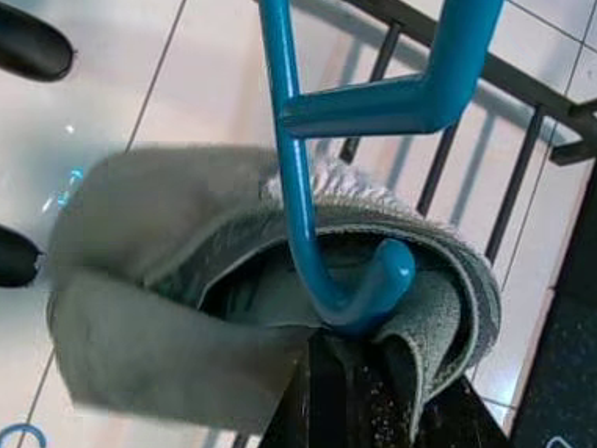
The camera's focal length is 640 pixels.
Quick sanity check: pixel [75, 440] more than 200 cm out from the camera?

no

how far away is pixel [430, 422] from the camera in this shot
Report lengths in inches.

Looks like 3.0 in.

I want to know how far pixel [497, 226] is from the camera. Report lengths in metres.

Depth: 0.757 m.

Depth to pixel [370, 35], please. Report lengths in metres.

0.863 m or so.

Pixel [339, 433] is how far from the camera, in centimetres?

It's roughly 7.1 cm from the lens.

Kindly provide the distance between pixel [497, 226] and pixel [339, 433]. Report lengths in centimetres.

roughly 72.5 cm

